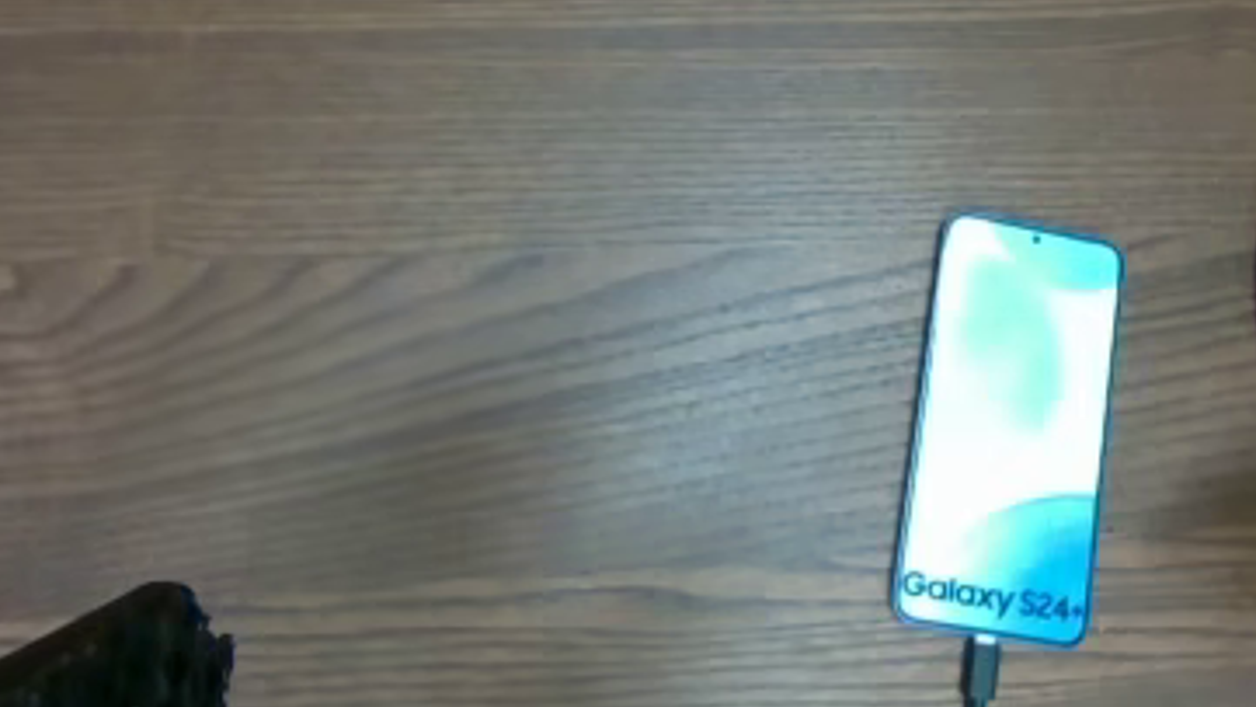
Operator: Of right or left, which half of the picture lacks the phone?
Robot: left
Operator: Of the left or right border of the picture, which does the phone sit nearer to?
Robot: right
